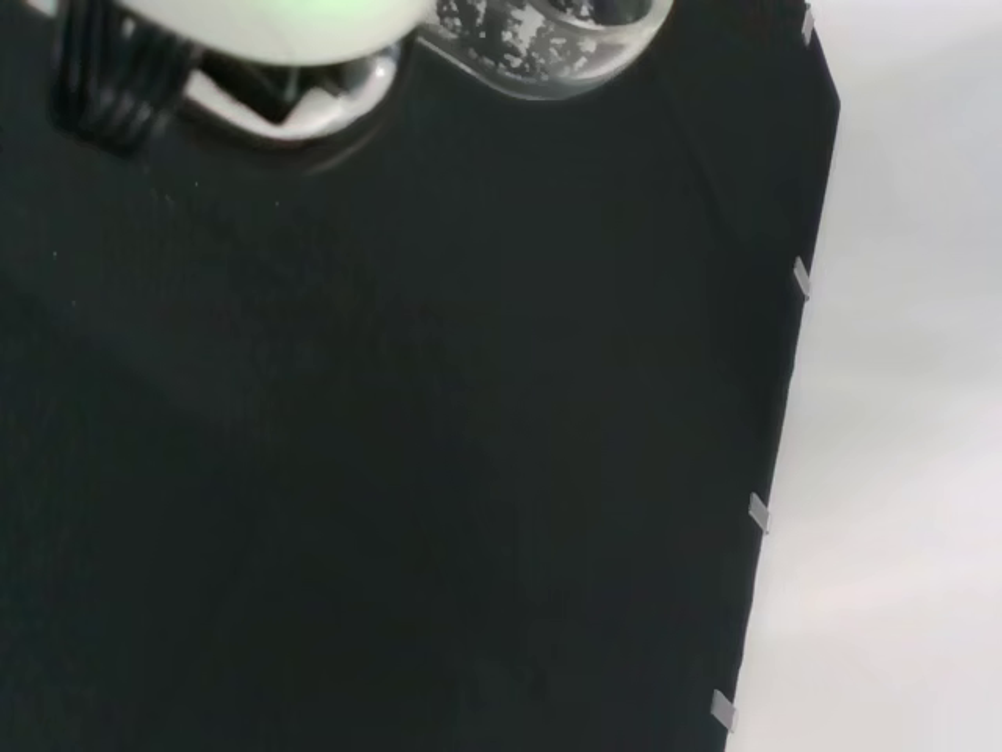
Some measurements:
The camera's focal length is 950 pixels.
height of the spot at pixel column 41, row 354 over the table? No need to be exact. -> roughly 0 in
